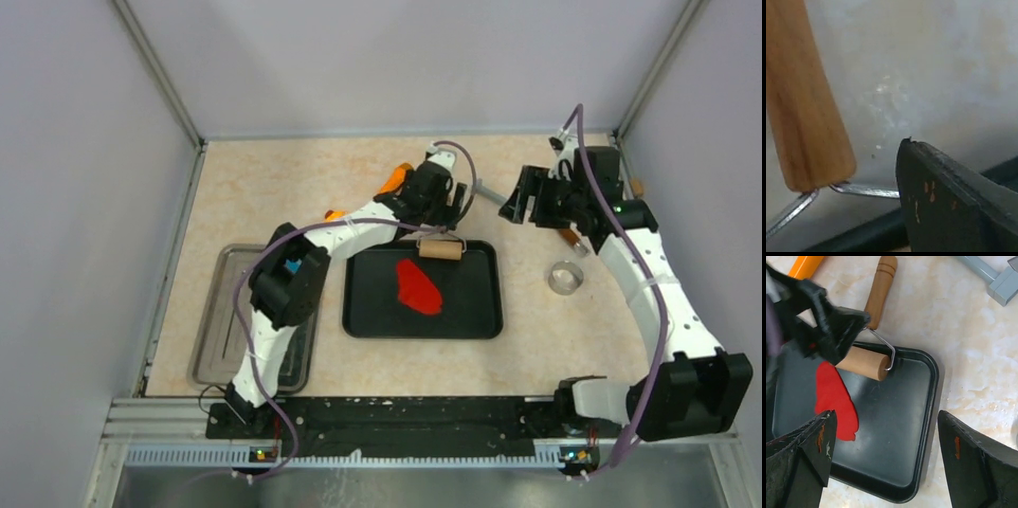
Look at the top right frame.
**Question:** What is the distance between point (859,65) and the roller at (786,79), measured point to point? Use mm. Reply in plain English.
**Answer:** About 47 mm.

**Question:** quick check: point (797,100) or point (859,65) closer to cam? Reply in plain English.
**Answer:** The closer one is point (797,100).

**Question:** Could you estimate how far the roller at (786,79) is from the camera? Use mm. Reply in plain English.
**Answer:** 184 mm.

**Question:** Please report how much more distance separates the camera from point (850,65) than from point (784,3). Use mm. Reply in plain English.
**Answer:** That's about 38 mm.

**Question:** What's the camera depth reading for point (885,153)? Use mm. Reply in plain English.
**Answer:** I'd estimate 229 mm.

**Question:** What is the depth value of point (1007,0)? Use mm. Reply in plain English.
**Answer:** It's 243 mm away.

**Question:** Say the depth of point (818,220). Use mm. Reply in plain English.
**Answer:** Close to 222 mm.

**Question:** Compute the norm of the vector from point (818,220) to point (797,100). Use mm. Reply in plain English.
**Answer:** About 63 mm.

